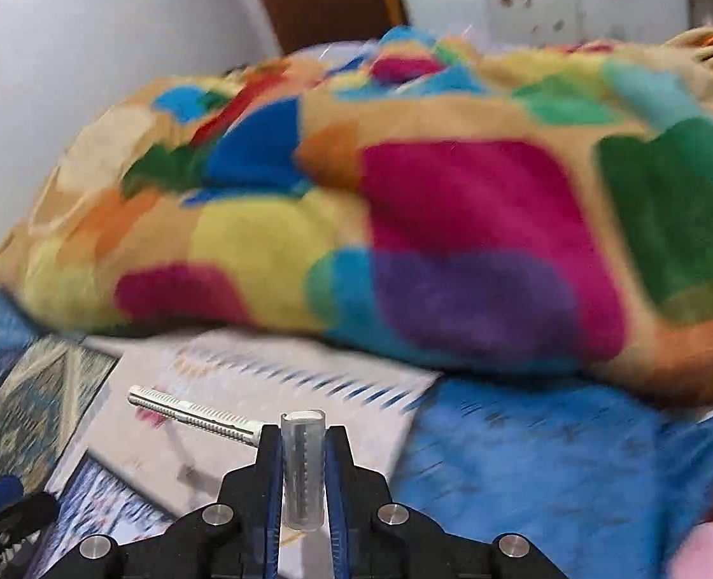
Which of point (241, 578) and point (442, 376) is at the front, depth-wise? point (241, 578)
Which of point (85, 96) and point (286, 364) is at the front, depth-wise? point (286, 364)
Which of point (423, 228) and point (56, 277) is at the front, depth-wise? point (423, 228)
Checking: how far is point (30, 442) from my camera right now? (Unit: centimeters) 22.9 centimeters
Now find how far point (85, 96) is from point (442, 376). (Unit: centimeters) 161.7 centimeters
